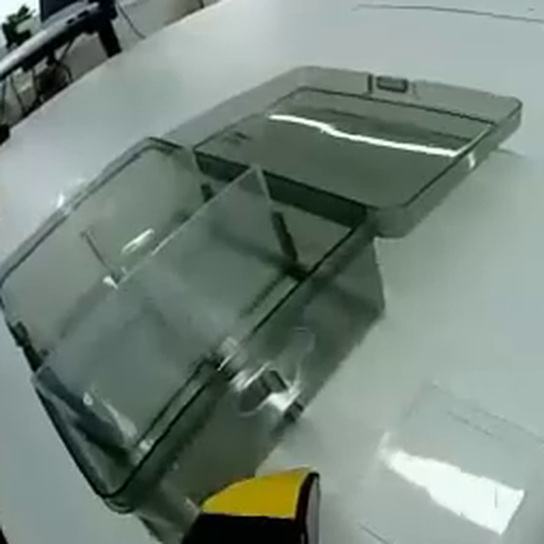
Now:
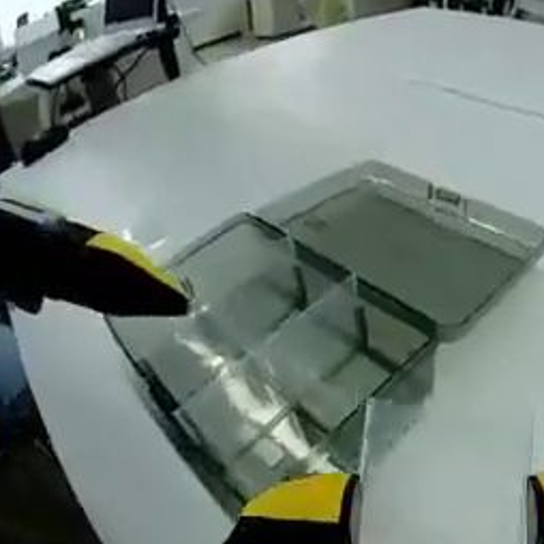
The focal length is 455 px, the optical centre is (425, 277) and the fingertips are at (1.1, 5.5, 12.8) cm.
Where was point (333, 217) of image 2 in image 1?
[256, 129]
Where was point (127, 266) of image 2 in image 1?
out of view
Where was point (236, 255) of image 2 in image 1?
[142, 185]
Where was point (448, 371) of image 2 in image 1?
[399, 280]
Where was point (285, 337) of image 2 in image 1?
[171, 254]
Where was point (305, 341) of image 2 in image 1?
[209, 264]
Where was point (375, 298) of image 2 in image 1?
[301, 198]
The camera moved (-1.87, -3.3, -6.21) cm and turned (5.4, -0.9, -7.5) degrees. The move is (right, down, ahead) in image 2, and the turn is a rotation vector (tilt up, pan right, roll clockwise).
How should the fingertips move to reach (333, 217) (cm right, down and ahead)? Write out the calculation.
Match in image 1: (256, 129)
Lens distortion: too large to triangulate
Estimated depth ≈ 31.1 cm
Right of the camera ≈ -6.5 cm
Down from the camera ≈ -4.2 cm
From the fingertips = (right, down, depth) - fingertips = (-6.5, -4.2, 31.1) - (1.1, 5.5, 12.8) = (-7.6, -9.7, 18.3) cm
Between the fingers? no
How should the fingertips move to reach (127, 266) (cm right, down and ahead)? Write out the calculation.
Match in image 1: out of view, so can't triangulate
Estimated depth ≈ 14.1 cm
Right of the camera ≈ -11.0 cm
Down from the camera ≈ -0.4 cm
From the fingertips = (right, down, depth) - fingertips = (-11.0, -0.4, 14.1) - (1.1, 5.5, 12.8) = (-12.1, -5.9, 1.3) cm
Between the fingers? no
